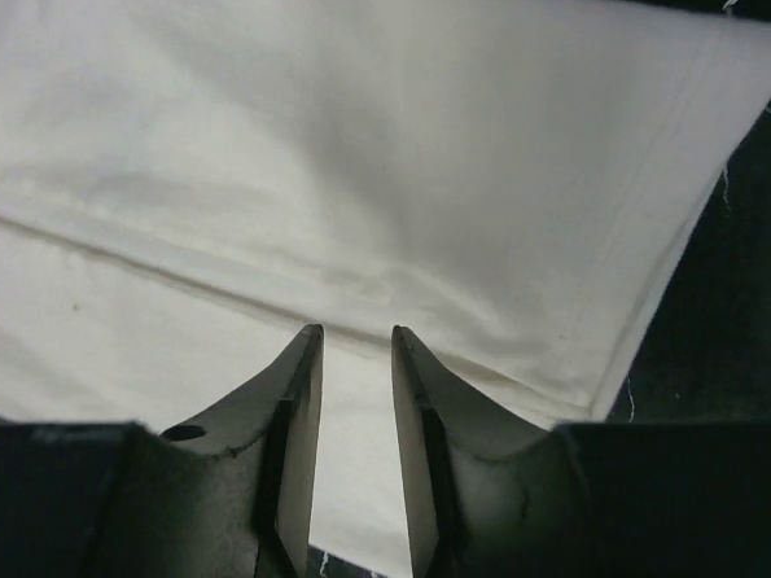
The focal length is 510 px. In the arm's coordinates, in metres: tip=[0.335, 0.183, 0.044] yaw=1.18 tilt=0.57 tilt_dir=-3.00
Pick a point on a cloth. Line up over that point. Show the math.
Cloth: pixel (210, 153)
Where the gripper would land: (388, 288)
Gap right in the image ≈ -0.065 m
Gap up in the image ≈ 0.046 m
Image right, in the arm's axes = (cos(yaw), sin(yaw)) = (cos(1.18), sin(1.18)) = (0.381, 0.925)
Image up, in the arm's axes = (-sin(yaw), cos(yaw)) = (-0.925, 0.381)
Move = gap right × image right + gap up × image up = -0.065 × (0.381, 0.925) + 0.046 × (-0.925, 0.381) = (-0.067, -0.043) m
Goal = tip + move = (0.335, 0.183) + (-0.067, -0.043) = (0.268, 0.140) m
Distance to move = √((-0.067)² + (-0.043)²) = 0.080 m
Lined up before moving (within 0.02 m)? 0.080 ≥ 0.02, so no
